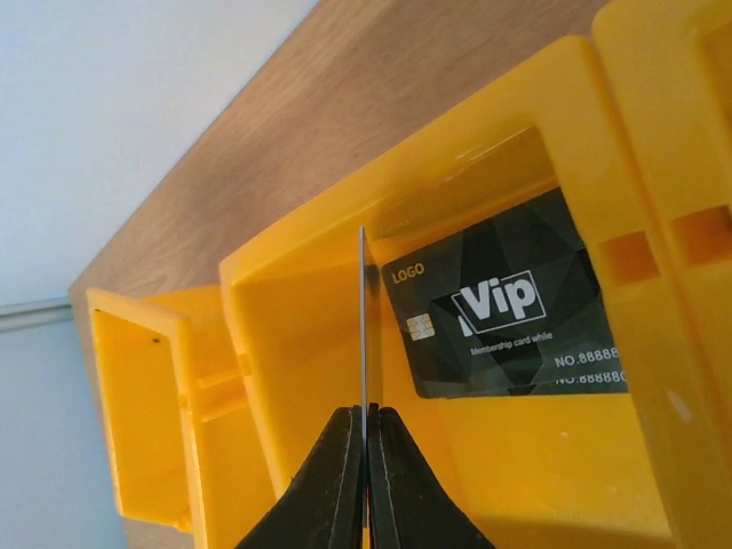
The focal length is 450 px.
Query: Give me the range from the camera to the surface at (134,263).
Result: ~40.9 cm.
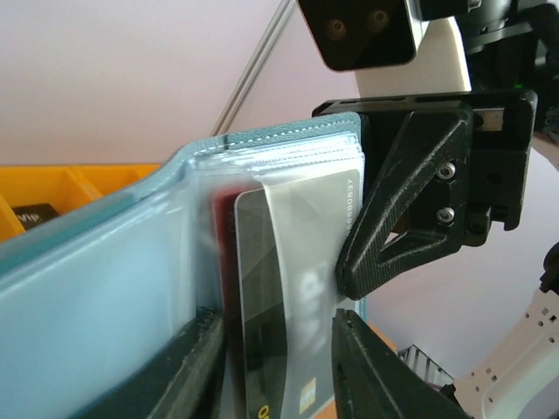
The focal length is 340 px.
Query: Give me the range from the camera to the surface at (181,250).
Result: ~7.6 cm.
